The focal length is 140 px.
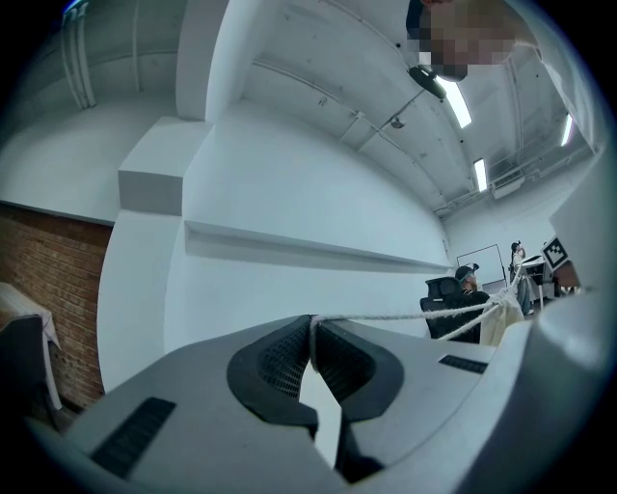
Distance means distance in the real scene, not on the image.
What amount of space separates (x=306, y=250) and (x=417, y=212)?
2681 mm

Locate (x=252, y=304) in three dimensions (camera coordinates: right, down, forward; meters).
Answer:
(-0.358, 0.376, 0.853)

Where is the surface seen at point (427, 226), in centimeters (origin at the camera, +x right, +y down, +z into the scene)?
(255.6, -40.6, 261.9)

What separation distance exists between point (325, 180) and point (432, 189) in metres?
2.98

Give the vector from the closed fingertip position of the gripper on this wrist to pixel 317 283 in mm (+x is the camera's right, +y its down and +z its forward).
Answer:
(63, 248, 1020)

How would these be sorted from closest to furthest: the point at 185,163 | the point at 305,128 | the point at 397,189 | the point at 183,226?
1. the point at 185,163
2. the point at 183,226
3. the point at 305,128
4. the point at 397,189

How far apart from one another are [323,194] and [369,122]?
51.31 inches

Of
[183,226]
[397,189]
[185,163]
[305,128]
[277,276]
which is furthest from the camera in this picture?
[397,189]

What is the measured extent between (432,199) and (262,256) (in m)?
4.08

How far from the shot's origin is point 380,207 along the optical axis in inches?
67.53

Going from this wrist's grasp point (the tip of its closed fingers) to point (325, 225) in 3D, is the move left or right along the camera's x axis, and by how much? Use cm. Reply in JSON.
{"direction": "right", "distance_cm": 12.7}

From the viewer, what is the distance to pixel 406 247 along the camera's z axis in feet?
5.89

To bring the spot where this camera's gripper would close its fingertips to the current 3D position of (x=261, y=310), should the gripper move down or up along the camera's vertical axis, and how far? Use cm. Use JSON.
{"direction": "down", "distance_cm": 36.6}

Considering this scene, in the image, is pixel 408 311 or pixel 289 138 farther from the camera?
pixel 408 311

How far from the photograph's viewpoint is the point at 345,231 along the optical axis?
1.26m

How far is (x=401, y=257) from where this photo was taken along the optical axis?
5.403 feet

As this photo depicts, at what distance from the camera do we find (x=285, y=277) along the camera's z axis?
40.12 inches

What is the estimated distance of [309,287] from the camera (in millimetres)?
1088

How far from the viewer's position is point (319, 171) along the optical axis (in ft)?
4.42

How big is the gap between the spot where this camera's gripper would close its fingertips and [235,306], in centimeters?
88.8

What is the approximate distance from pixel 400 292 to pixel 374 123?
7.453ft

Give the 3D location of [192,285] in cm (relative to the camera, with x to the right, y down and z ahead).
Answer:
(-68.6, 23.6, 71.1)

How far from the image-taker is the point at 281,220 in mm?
985

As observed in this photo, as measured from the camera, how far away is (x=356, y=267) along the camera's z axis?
1.39 meters

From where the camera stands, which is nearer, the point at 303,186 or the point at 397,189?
the point at 303,186

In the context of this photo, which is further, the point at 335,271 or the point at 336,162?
the point at 336,162

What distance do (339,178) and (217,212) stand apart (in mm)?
1232
